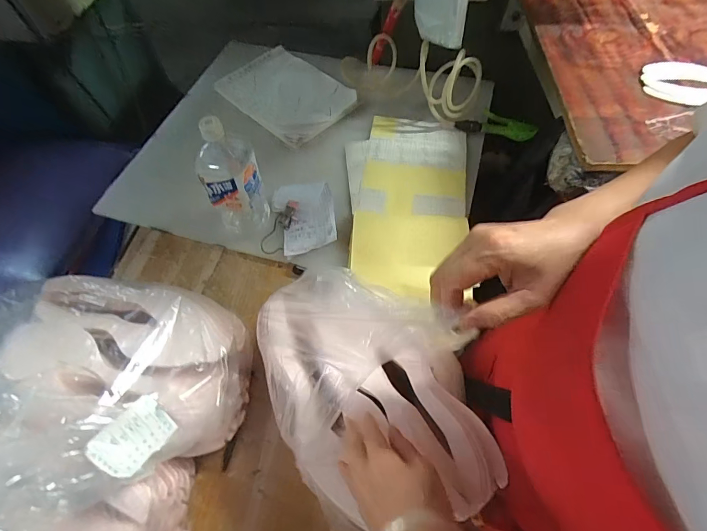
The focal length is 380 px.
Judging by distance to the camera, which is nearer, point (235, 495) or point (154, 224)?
point (235, 495)

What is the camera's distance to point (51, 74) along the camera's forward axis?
98.6 centimetres

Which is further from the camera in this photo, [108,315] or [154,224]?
[154,224]

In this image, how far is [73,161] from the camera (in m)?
1.085

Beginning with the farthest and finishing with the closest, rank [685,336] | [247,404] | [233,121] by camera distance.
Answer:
[233,121] > [247,404] > [685,336]

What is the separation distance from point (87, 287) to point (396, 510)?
1.583 feet

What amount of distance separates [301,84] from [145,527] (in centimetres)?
81.6

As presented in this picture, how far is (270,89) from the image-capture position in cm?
83.2

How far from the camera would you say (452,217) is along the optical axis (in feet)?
2.196

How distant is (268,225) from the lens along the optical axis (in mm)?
682

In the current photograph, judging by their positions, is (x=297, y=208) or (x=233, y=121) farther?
(x=233, y=121)

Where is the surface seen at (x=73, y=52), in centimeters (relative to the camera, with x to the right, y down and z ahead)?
(-84.7, -64.4, 115.5)

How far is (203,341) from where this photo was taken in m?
0.479

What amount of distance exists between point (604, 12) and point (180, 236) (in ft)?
2.768

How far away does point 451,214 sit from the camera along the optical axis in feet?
2.207

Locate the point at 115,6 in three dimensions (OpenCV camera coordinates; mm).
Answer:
(-733, -797, 1177)

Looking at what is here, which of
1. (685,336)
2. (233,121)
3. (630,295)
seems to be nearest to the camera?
(685,336)

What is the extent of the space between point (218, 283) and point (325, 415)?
1.118 ft

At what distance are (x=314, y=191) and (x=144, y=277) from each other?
0.322 meters

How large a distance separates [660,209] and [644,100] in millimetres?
456

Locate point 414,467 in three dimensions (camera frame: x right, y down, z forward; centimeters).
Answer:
(5.2, 17.1, 32.5)

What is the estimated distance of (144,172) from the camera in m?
0.684

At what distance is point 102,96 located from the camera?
1269 mm
